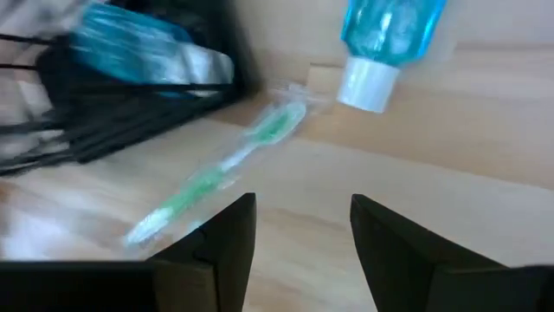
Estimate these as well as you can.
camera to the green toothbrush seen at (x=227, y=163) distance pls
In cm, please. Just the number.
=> 17.9
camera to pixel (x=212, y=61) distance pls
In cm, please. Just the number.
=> 14.9
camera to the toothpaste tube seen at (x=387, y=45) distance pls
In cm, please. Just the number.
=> 11.9
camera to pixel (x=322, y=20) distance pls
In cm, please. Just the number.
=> 14.0
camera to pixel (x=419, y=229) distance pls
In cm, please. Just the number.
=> 7.5
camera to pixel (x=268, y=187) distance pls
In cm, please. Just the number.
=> 17.3
